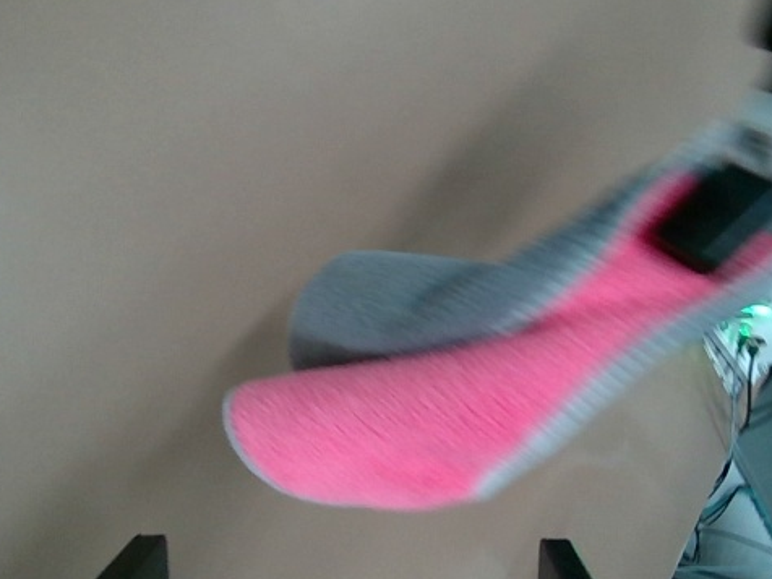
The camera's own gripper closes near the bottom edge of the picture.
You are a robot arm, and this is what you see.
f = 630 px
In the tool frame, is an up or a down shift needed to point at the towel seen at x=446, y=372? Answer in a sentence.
To aim directly at the towel seen at x=446, y=372, the end effector must shift, in its own frame, up.
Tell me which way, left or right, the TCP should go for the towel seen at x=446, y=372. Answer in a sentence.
The towel seen at x=446, y=372 is positioned to the gripper's right.
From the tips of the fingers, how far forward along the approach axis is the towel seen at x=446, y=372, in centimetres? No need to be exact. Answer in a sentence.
The gripper's remaining advance to be level with the towel seen at x=446, y=372 is 9 cm.
